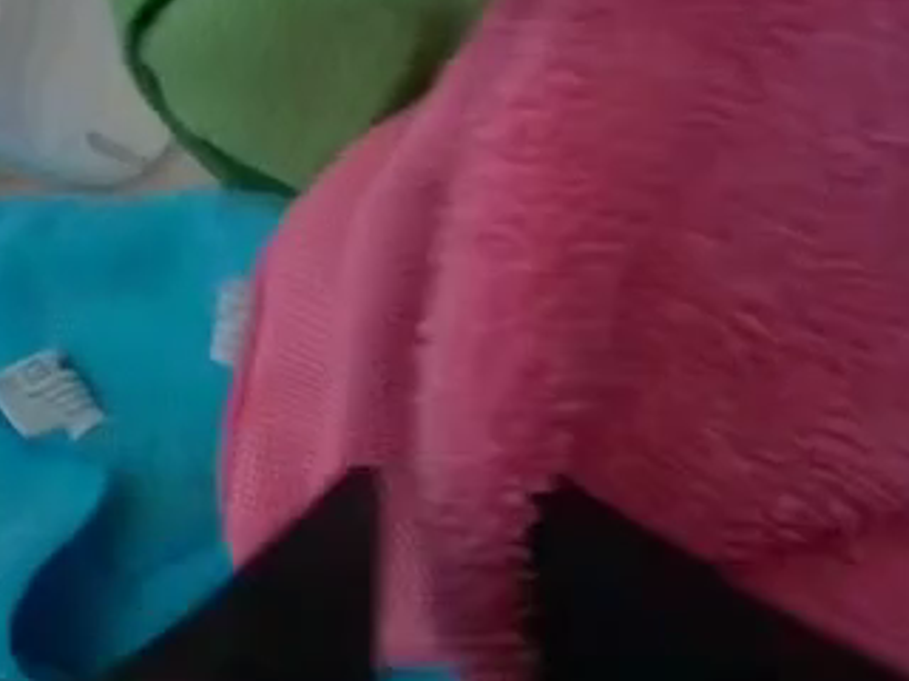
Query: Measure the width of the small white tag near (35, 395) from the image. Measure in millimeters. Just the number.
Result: 19
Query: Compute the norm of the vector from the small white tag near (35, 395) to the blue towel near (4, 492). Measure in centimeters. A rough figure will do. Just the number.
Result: 2
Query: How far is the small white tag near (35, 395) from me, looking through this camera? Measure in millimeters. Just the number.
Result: 215
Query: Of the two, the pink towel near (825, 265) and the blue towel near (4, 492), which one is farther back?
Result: blue towel
